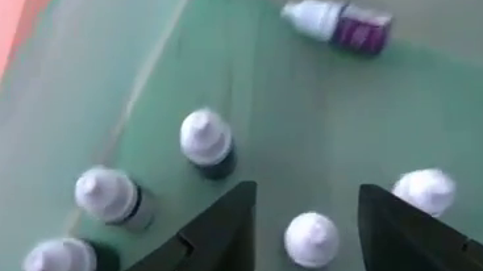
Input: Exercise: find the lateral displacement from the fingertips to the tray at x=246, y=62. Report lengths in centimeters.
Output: 2.4 centimeters to the left
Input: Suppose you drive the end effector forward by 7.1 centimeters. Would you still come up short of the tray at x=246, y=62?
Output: yes
